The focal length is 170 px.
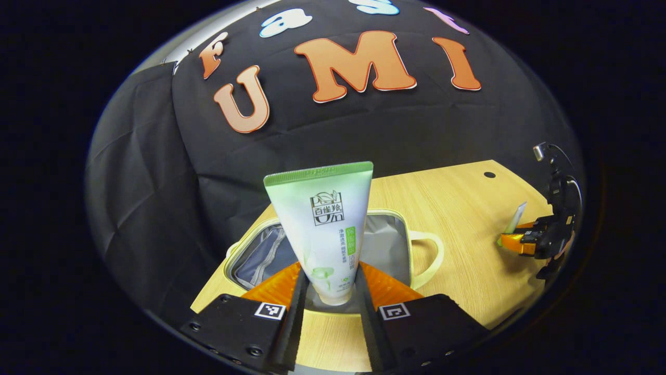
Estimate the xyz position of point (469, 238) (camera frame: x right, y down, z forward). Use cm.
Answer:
(34.7, 14.2, 29.2)

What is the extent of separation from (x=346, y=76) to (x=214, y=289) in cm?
90.1

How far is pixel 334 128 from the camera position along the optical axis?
592 millimetres

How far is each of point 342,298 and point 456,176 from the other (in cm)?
67.3

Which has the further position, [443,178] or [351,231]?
[443,178]

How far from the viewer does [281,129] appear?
2.039 feet

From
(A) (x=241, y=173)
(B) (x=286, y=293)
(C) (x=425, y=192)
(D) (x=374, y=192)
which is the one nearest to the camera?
(B) (x=286, y=293)

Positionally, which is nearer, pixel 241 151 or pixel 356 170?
pixel 356 170

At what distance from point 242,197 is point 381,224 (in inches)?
30.02

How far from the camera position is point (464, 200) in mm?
417

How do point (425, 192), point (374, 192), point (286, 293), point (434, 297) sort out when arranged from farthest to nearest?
point (374, 192), point (425, 192), point (286, 293), point (434, 297)

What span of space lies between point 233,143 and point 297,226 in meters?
0.815

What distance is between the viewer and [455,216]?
15.03 inches

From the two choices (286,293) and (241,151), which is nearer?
(286,293)

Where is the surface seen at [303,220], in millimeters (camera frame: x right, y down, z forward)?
(-14, 17, 77)

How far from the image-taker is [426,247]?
0.330 meters

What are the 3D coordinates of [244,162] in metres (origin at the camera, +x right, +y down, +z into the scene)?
(-0.450, -0.153, 0.744)

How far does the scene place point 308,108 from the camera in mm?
548

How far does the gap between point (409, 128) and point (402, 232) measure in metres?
0.432

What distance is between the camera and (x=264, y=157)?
2.369 feet

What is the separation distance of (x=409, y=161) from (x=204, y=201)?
1.106m

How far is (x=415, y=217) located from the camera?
0.445 metres

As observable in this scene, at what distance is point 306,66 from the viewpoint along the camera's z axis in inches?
17.10
